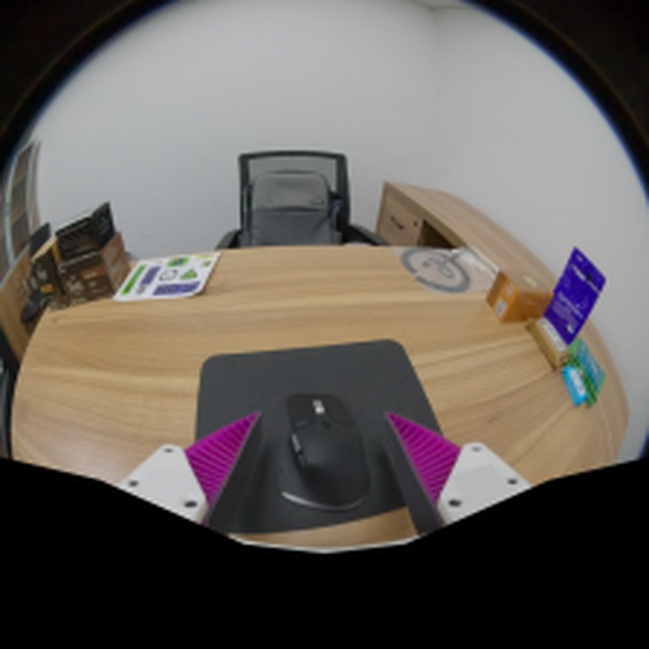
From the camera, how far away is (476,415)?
0.256 meters

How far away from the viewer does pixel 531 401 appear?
0.880ft

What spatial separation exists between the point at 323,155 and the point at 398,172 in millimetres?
800

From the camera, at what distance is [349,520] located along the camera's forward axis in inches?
6.70

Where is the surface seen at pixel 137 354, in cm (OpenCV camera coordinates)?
(-25.4, 4.3, 27.1)

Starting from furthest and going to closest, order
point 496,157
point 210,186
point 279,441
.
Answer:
point 210,186
point 496,157
point 279,441

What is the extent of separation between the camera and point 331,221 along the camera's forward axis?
843 millimetres

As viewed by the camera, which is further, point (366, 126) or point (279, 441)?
point (366, 126)

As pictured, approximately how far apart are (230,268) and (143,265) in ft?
0.707

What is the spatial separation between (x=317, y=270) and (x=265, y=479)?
0.343 m

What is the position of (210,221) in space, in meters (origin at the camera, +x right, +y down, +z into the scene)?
(-0.741, -0.657, 1.425)

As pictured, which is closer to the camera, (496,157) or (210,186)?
(496,157)

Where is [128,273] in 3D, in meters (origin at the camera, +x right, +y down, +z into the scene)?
(-0.406, -0.103, 0.399)

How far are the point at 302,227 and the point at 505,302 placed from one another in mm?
654

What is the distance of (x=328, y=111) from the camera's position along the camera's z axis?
3.511ft

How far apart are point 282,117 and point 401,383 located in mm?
1495

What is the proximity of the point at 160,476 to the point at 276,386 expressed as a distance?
0.197 meters

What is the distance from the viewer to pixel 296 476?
0.646 feet

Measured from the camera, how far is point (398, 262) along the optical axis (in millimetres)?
495

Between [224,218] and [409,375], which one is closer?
[409,375]

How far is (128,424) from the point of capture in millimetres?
201

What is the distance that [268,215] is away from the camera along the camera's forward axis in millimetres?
763

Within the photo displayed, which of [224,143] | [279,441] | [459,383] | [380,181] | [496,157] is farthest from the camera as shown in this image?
[380,181]
